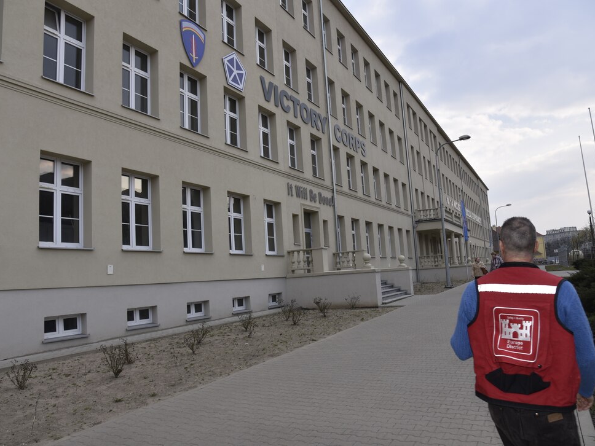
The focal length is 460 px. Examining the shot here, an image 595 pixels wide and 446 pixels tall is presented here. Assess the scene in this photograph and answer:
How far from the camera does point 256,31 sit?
1923 centimetres

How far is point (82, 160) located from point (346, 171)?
16.5 metres

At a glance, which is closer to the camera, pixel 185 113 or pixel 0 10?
pixel 0 10

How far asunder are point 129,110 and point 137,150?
1.03m

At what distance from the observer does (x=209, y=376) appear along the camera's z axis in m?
7.69

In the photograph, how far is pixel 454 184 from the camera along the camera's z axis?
58.0m

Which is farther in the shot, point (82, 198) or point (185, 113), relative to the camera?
point (185, 113)

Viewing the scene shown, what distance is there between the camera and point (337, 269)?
1924 cm

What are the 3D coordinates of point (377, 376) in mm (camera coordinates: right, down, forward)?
(1193, 2299, 6986)

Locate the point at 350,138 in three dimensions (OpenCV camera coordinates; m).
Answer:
(3.00, -4.77, 26.28)

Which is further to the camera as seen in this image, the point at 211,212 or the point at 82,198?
the point at 211,212

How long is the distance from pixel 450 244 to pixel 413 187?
11.4m

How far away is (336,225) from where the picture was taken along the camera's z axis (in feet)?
74.9

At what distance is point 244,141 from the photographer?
670 inches

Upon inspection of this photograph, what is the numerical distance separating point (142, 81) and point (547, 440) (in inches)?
523

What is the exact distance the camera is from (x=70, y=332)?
988 centimetres

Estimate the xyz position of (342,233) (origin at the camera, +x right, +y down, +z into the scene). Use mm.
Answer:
(2351, 558, 24229)

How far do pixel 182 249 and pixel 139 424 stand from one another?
8.24 m

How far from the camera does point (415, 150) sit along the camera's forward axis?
40.3m

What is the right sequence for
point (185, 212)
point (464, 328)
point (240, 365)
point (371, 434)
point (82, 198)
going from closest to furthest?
point (464, 328)
point (371, 434)
point (240, 365)
point (82, 198)
point (185, 212)

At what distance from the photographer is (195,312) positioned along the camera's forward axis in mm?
13735

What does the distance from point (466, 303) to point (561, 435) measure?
78 centimetres

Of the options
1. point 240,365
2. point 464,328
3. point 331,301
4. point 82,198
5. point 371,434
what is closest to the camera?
point 464,328
